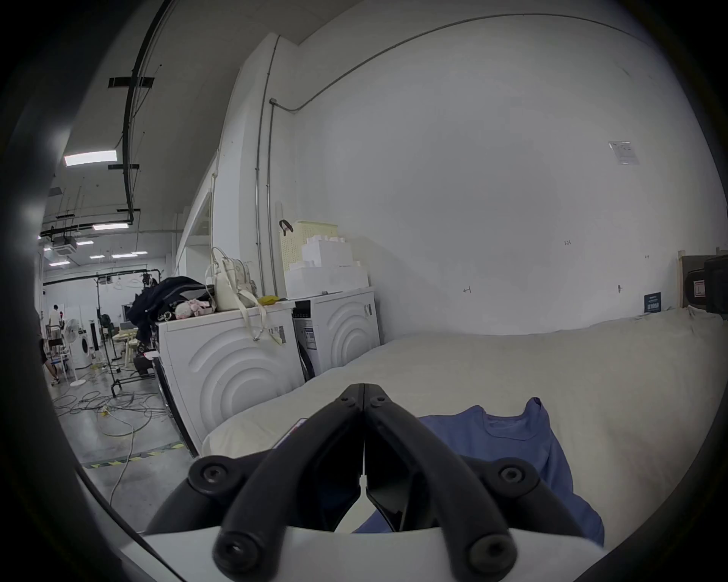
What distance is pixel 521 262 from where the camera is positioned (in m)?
0.99

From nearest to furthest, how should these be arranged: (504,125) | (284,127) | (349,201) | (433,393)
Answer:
(433,393) → (504,125) → (349,201) → (284,127)

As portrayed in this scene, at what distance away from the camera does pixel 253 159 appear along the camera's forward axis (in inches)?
64.06

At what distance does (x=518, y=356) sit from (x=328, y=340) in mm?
872

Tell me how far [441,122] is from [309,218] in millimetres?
1420

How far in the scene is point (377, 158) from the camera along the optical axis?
144.6 centimetres

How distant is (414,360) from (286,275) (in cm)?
76.7

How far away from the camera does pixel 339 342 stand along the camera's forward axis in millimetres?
1113

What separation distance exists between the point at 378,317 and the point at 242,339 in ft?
3.50

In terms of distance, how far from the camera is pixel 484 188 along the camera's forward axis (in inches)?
41.43

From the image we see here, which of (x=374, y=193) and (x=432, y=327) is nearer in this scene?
(x=432, y=327)

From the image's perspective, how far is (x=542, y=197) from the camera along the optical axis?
852 mm

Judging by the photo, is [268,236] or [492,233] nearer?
[492,233]

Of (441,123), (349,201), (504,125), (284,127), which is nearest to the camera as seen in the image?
(504,125)

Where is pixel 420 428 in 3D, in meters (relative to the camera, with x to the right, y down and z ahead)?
(0.021, 0.050, 0.067)

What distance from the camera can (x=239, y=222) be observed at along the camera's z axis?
60.62 inches

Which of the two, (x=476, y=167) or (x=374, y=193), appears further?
(x=374, y=193)

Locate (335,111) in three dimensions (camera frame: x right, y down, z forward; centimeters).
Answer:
(-28.7, -179.4, 163.0)

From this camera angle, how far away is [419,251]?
135.5cm

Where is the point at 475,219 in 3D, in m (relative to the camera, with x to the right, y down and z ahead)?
(0.651, -0.425, 1.115)

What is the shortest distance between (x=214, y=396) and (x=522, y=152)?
6.182 ft

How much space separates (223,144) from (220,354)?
2737mm

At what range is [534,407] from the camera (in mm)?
347
